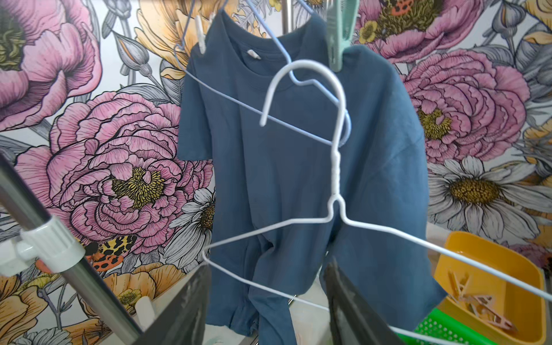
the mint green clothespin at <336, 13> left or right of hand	right
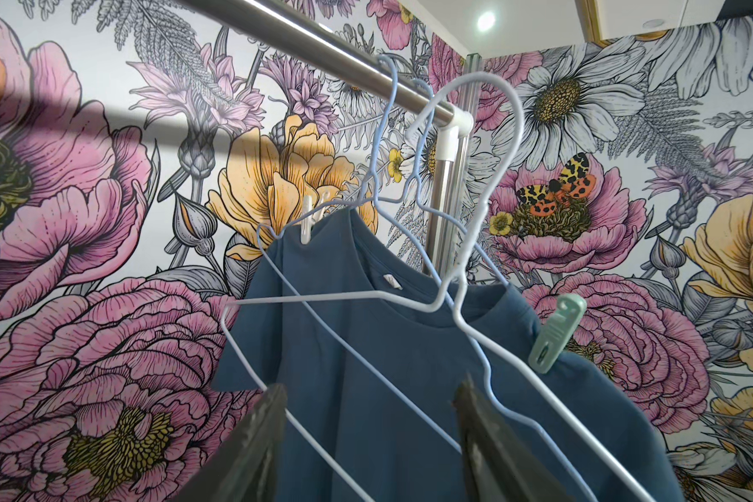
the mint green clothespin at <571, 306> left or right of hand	right
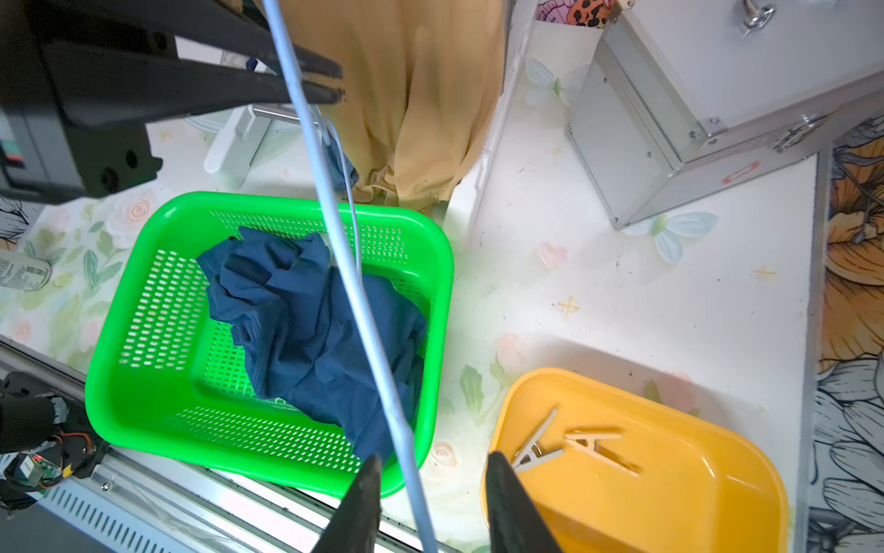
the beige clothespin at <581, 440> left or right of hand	right
